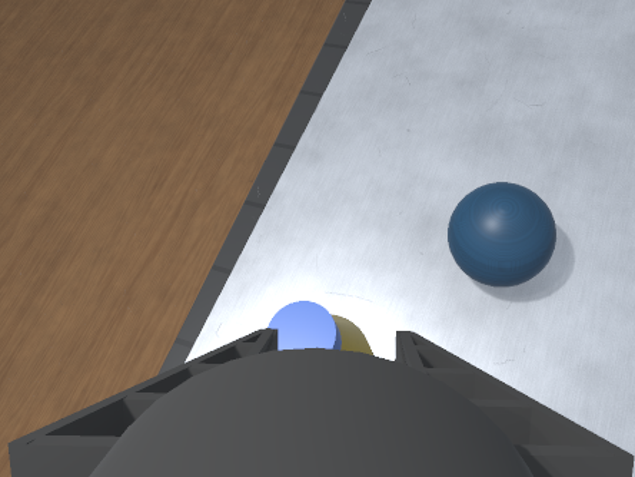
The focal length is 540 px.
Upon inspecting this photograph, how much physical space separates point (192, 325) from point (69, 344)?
2.928 feet

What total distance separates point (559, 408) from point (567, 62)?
11.03 inches

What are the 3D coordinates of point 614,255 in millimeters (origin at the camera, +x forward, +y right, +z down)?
(347, 198, 11)

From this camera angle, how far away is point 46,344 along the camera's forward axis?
1.171 metres

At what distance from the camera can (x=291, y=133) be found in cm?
45.7

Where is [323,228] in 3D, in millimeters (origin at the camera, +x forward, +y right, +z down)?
(406, 5, -8)

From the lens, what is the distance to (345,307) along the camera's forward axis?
372mm

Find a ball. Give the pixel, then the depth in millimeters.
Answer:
(502, 234), 304 millimeters

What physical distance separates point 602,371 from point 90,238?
1.193m

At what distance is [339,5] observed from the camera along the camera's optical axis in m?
1.484

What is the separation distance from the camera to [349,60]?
48.2cm

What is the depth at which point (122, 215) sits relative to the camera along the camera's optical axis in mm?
1293

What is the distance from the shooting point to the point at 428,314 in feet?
1.170

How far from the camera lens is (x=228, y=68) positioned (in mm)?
1457
